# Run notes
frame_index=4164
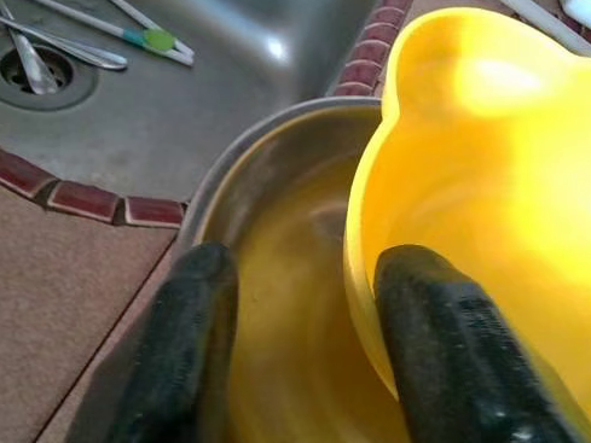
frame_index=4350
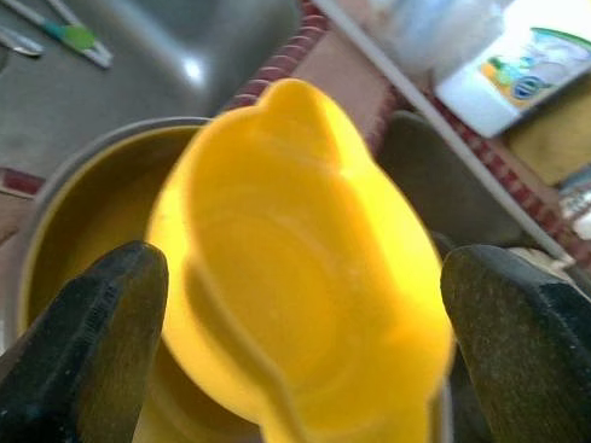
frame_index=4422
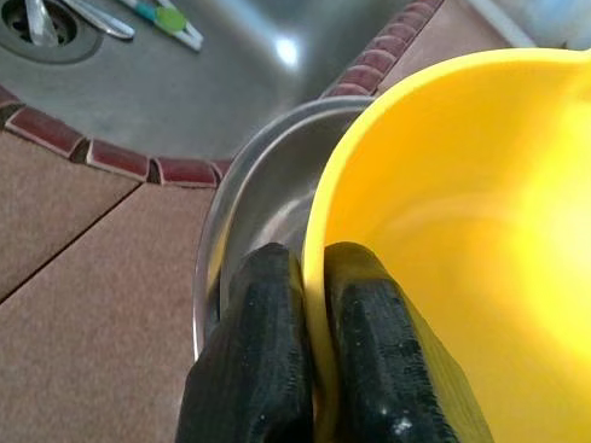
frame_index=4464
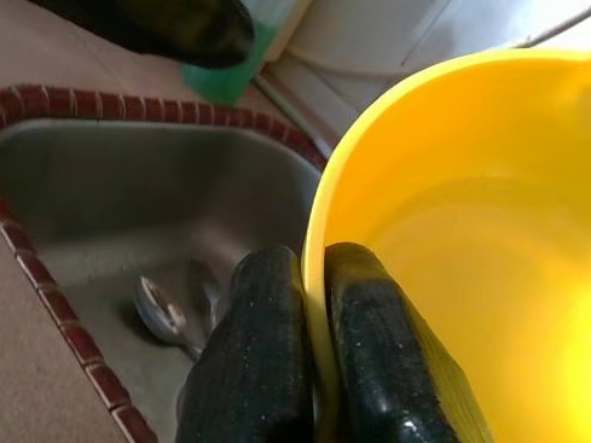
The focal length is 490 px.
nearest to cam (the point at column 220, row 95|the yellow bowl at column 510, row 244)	the yellow bowl at column 510, row 244
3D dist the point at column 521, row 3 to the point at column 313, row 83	0.220 m
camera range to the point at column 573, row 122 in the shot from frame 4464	0.124 m
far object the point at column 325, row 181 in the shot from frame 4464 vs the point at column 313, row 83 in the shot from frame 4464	the point at column 313, row 83 in the shot from frame 4464
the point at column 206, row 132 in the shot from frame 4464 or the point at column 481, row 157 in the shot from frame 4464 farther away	the point at column 206, row 132 in the shot from frame 4464
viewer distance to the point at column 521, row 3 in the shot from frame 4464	0.446 m
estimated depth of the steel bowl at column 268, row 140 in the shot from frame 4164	0.129 m
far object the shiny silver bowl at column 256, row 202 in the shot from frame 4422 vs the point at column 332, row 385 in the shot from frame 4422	the shiny silver bowl at column 256, row 202 in the shot from frame 4422
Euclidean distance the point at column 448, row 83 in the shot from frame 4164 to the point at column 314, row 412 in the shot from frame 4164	0.106 m
